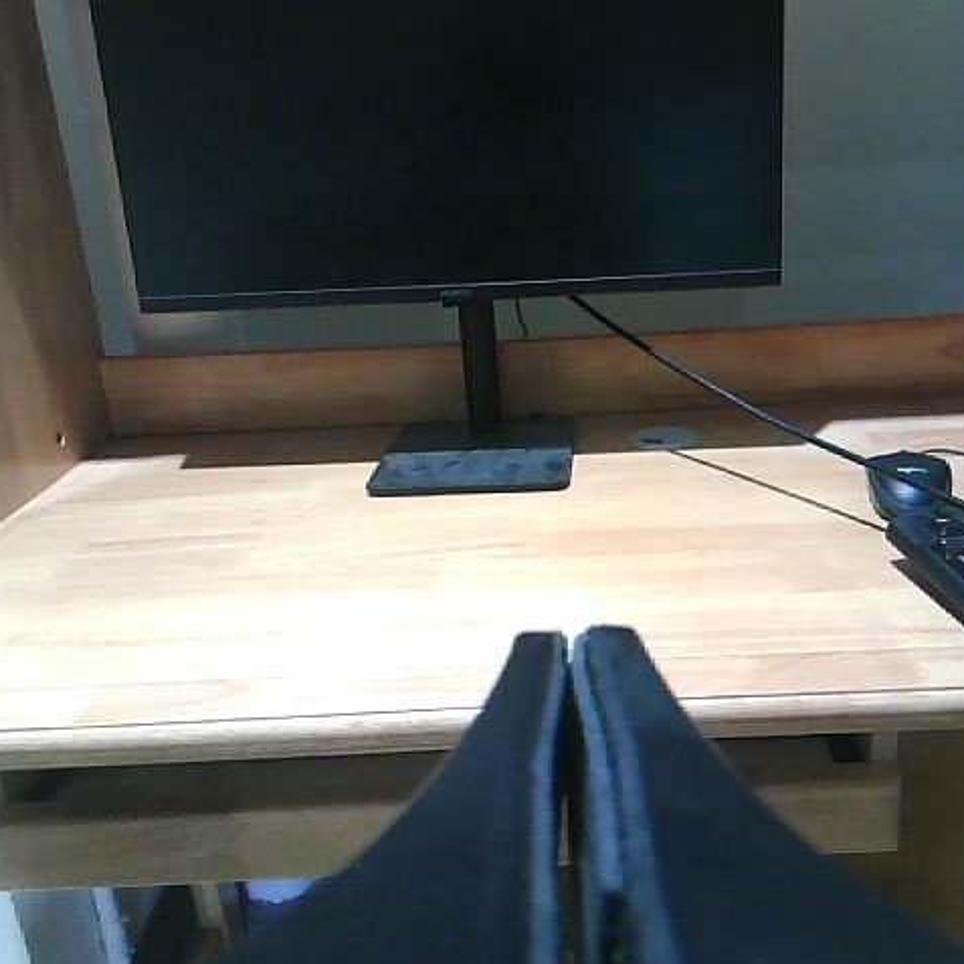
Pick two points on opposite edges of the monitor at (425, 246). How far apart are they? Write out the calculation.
Physical size ~ 52.8 cm
Endpoints: (130, 246), (781, 246)
Apparent size = 781 - 130 = 651 px
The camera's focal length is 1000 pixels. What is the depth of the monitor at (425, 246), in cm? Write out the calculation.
Distance from the camera = focal length * physical size / apparent size = 1000 * 52.8 / 651 = 81.1 cm
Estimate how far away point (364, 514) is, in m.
0.801
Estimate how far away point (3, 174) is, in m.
0.840
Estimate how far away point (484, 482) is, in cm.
83.8
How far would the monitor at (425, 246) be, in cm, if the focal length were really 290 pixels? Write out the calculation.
Distance from the camera = focal length * physical size / apparent size = 290 * 52.8 / 651 = 23.5 cm
